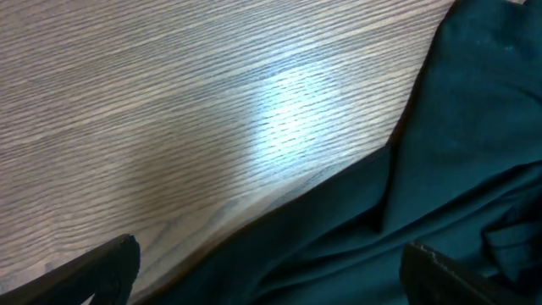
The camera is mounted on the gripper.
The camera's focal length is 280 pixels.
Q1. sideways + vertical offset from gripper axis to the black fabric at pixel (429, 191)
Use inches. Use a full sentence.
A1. Aligning the claw with the black fabric at pixel (429, 191) in the gripper's own frame takes 4.5 in to the right and 1.6 in down.

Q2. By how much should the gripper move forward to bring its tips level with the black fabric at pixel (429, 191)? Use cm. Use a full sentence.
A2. Along the tool axis, the black fabric at pixel (429, 191) sits beyond the tool tip by 9.5 cm.

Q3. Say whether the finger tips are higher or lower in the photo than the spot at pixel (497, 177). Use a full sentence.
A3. In the photo, the finger tips appear lower than the spot at pixel (497, 177).

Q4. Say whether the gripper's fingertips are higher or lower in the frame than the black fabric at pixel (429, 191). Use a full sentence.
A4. The gripper's fingertips are lower in the frame.

